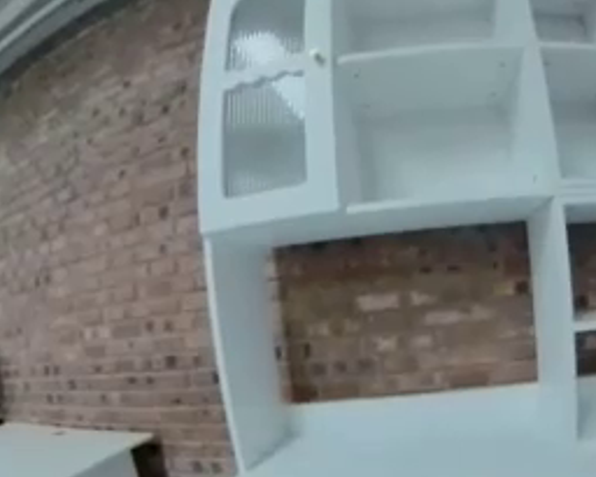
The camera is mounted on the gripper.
[request] the point at (x=583, y=205) further from lens than the point at (x=329, y=68)
(yes/no)
[reply] no
[request] Estimate how far from the lens the point at (x=438, y=375) is. (Unit: millimeters)
[reply] around 849mm
[request] Is the point at (x=152, y=131) more in the foreground than the point at (x=317, y=40)? (yes/no)
[reply] no
[request] Quick one: depth of the point at (x=429, y=464) (millimeters)?
[reply] around 557mm
[request] Quick one: depth of the point at (x=487, y=419) (millimeters)?
[reply] around 692mm
[request] I want to know how far the point at (x=438, y=375) is from the point at (x=317, y=40). (Unit: millimeters)
[reply] around 865mm
